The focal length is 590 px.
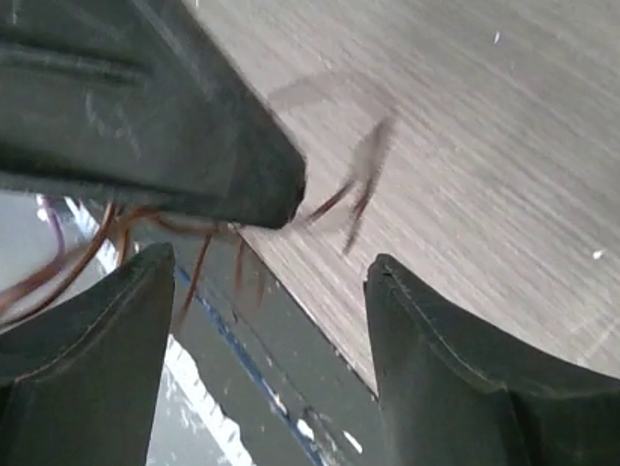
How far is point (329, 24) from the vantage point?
29.3 cm

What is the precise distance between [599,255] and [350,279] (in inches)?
4.69

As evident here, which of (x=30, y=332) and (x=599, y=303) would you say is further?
(x=599, y=303)

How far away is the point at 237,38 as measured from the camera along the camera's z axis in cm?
33.7

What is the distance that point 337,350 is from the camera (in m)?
0.320

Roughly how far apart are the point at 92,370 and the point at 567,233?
19.8 cm

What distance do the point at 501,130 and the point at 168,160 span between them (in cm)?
17.7

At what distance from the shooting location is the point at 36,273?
538mm

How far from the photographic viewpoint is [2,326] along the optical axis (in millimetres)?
612

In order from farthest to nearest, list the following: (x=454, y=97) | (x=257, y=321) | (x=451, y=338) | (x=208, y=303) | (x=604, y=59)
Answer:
(x=208, y=303)
(x=257, y=321)
(x=454, y=97)
(x=604, y=59)
(x=451, y=338)

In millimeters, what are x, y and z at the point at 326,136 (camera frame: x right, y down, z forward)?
(8, -50, 304)

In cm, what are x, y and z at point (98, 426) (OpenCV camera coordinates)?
(-3.3, 3.0, 9.2)

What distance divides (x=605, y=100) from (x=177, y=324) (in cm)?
29.5

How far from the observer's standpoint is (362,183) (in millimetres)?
293

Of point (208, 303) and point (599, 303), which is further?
point (208, 303)

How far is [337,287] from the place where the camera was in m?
0.313

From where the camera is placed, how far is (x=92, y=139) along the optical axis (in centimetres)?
10.4

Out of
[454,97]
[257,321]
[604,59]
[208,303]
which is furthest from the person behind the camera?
[208,303]

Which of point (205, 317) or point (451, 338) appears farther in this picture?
point (205, 317)

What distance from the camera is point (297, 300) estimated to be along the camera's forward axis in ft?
1.090

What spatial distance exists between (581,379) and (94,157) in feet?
0.277

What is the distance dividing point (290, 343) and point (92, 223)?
0.219 m

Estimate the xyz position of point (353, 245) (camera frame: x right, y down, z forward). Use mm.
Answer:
(22, 6, 303)
